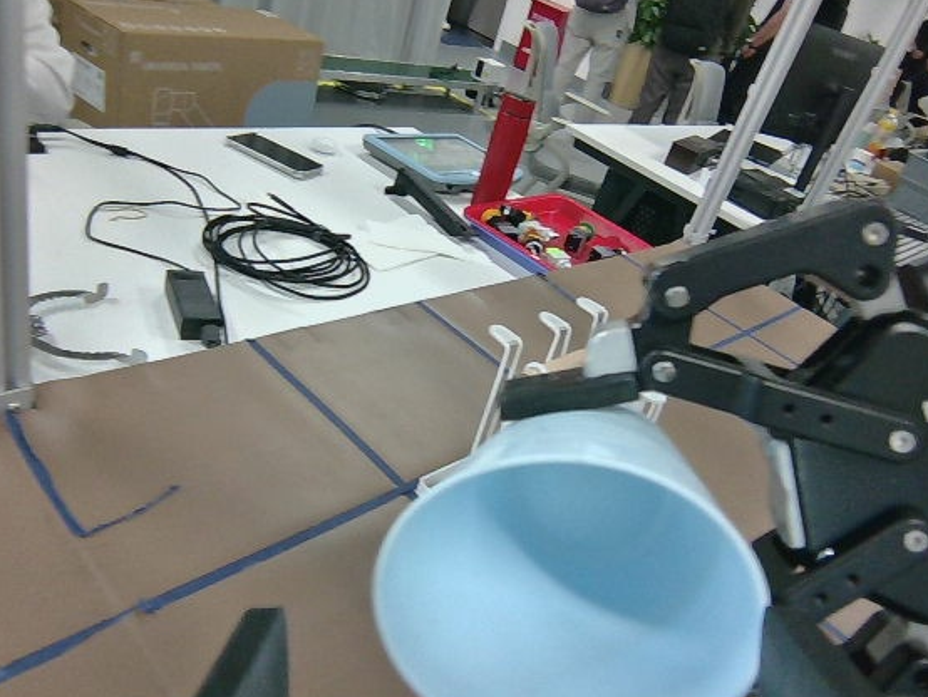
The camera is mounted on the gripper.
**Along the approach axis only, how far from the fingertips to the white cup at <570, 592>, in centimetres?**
7

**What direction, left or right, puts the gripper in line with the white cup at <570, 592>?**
right

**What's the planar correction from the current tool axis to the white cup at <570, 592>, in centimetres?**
right 2 and down 3

